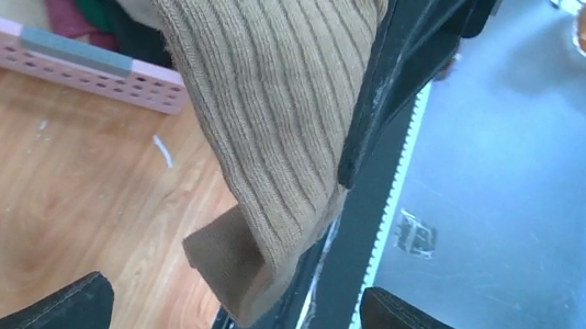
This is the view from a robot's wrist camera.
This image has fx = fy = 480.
Whether the pink basket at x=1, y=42 is to the gripper's right. (Y/N)
Answer:
N
How much lateral travel brings the tool tip in line with the knit at x=269, y=25, in cm?
Answer:
right: 0.8 cm
Tell me whether the jaws would still fall short of the pink basket once pushed 10 cm along their axis. (Y/N)
Answer:
Y
What is the remaining forward travel for the fingers to reach the knit at x=269, y=25, in cm?
Answer:
about 2.7 cm
